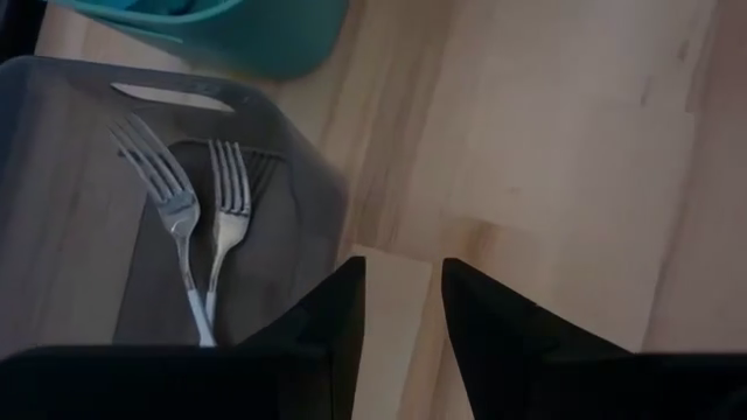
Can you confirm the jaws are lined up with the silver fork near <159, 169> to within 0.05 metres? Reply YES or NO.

NO.

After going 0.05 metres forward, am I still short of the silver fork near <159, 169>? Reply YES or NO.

YES.

